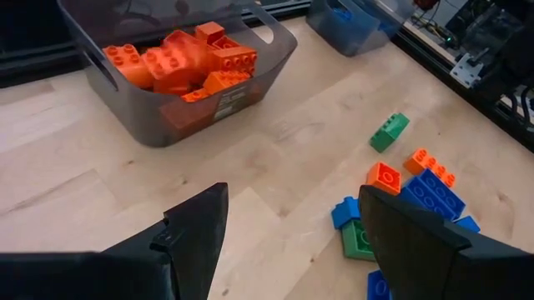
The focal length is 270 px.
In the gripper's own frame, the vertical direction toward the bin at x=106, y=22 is up.
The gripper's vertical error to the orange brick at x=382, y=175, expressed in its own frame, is 8.0 cm down.
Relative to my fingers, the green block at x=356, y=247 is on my right.
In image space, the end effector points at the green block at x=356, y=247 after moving down.
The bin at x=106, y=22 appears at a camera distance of 26.6 cm.
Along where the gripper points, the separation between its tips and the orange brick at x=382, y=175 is 19.6 cm.
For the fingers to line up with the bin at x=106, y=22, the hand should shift 17.3 cm to the left.
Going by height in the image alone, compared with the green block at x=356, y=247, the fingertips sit higher.
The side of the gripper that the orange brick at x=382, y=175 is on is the right.
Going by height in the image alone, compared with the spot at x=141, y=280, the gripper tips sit higher.
